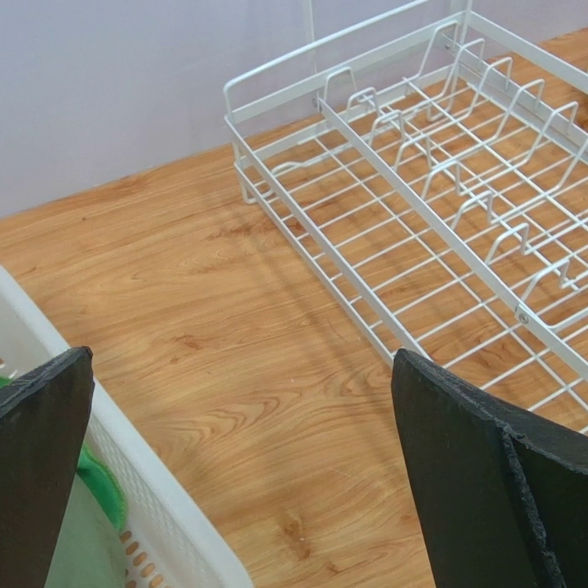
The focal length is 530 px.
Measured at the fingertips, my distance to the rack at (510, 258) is 392mm.
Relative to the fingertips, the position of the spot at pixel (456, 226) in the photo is higher.
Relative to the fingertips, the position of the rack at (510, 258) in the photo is higher.
